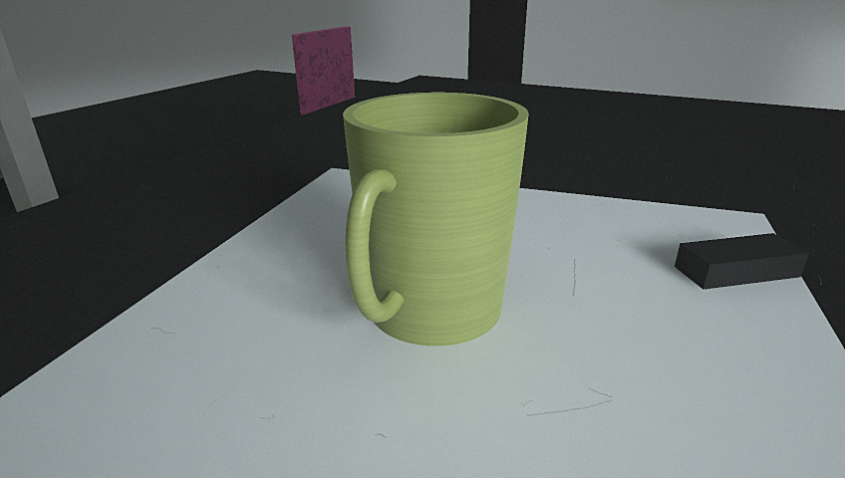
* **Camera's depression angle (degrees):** 27
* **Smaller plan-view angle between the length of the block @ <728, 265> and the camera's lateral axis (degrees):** 11
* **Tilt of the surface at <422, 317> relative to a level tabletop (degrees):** 86
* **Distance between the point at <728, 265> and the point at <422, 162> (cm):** 21
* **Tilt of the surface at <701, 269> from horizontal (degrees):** 90
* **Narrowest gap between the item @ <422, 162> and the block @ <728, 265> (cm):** 12
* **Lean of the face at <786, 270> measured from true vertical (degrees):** 0
